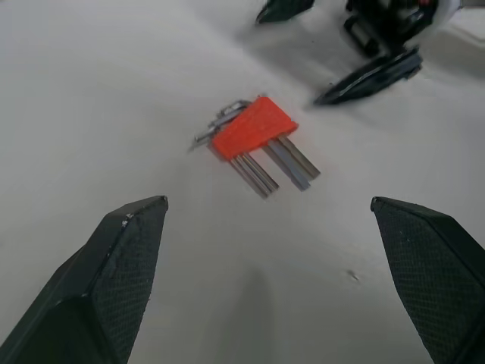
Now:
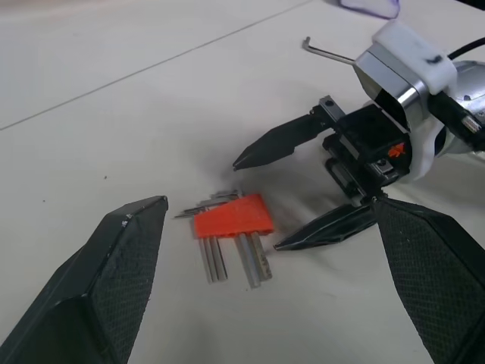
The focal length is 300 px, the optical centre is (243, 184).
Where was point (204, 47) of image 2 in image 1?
out of view
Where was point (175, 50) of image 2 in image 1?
out of view
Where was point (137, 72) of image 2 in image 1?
out of view
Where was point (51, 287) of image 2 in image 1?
on the gripper
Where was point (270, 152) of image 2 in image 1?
moved
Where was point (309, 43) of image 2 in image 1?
out of view
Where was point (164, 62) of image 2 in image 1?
out of view
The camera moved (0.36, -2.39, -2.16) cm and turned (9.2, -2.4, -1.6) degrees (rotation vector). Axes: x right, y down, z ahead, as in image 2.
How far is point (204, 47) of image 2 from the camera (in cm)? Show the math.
Match in image 1: out of view, so can't triangulate
Depth ≈ 32.6 cm
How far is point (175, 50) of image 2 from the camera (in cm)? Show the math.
Match in image 1: out of view, so can't triangulate
Depth ≈ 31.5 cm
